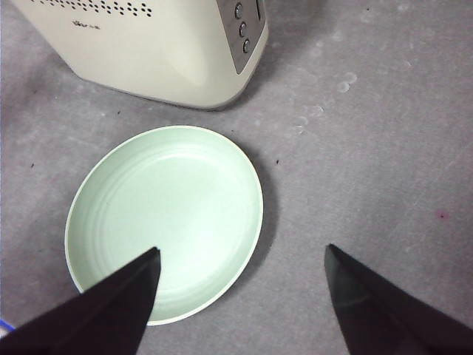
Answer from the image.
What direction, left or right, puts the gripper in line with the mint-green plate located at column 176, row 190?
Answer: left
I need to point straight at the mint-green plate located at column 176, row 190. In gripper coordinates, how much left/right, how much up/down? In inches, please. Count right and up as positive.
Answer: [-2.8, -2.8]
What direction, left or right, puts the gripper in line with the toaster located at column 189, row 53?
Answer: left
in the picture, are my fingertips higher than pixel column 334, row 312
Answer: yes
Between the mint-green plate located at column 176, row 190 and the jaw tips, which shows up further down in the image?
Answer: the jaw tips
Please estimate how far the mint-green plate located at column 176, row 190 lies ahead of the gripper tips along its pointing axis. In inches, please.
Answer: 8.7
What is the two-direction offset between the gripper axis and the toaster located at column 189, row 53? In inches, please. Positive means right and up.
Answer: [-1.9, 2.6]
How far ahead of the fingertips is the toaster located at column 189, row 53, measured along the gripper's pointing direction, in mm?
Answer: 220
